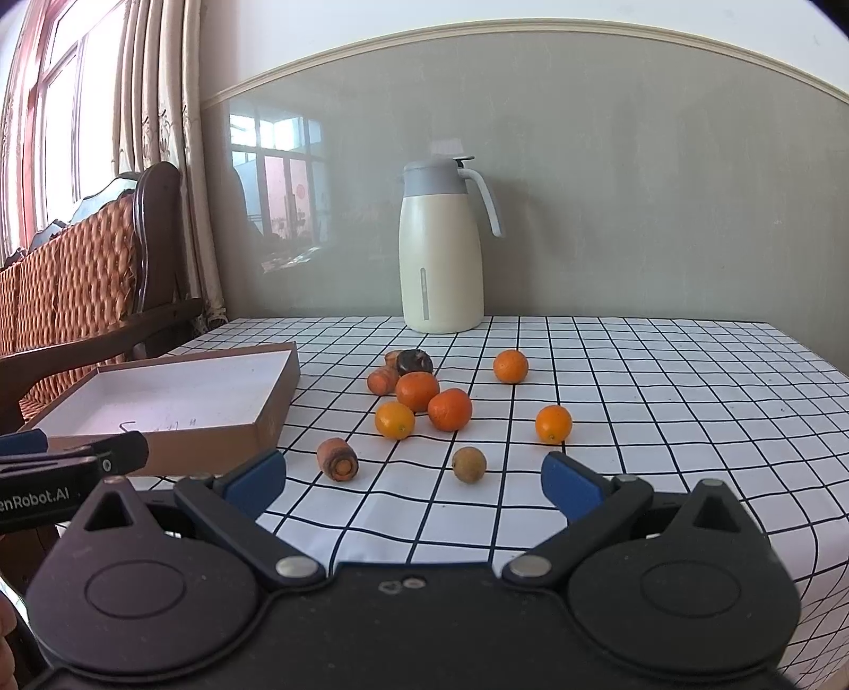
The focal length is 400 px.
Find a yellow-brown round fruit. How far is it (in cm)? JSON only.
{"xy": [467, 463], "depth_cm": 26.8}
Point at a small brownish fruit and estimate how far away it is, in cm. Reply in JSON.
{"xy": [337, 458], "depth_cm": 27.9}
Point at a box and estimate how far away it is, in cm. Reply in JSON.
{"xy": [207, 411], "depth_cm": 40.5}
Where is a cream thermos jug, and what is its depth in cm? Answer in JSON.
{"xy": [438, 231], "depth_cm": 56.0}
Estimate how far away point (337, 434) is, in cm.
35.7
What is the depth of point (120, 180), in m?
0.72
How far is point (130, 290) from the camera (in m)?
0.68
